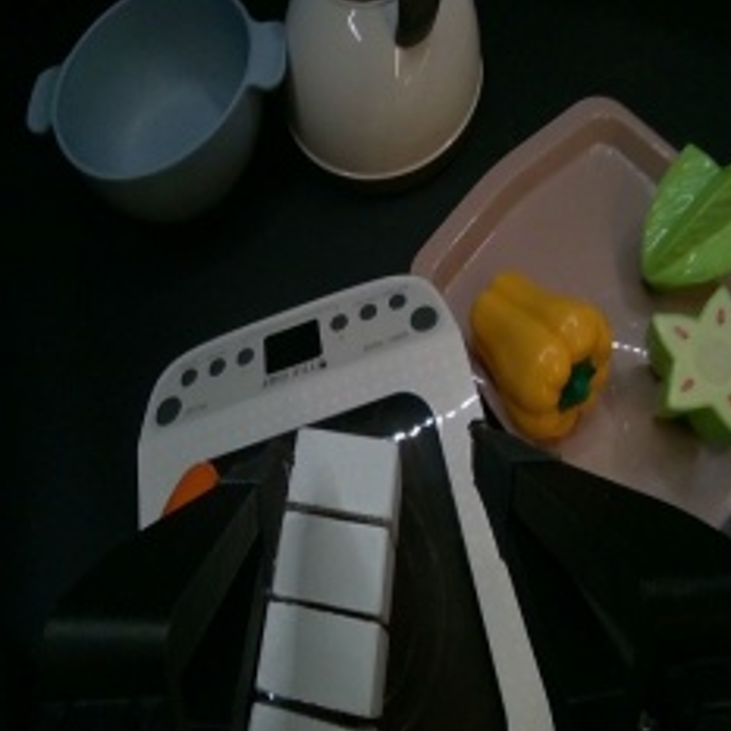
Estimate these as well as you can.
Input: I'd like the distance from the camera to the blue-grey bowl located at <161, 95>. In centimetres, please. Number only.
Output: 35.9
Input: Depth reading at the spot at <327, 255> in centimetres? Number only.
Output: 31.4
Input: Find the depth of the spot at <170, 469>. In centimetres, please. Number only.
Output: 23.8
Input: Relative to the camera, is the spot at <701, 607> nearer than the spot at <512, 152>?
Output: Yes
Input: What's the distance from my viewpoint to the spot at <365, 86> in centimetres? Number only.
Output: 28.2
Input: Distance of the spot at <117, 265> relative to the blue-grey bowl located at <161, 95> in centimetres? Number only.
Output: 10.2
